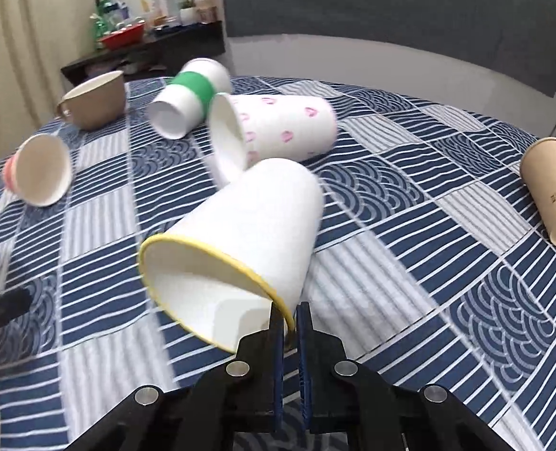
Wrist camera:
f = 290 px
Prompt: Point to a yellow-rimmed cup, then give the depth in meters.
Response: x=246, y=246, 0.101m

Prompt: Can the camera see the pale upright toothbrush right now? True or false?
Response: False

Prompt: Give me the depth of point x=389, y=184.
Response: 0.231m

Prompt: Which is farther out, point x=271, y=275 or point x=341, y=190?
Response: Point x=341, y=190

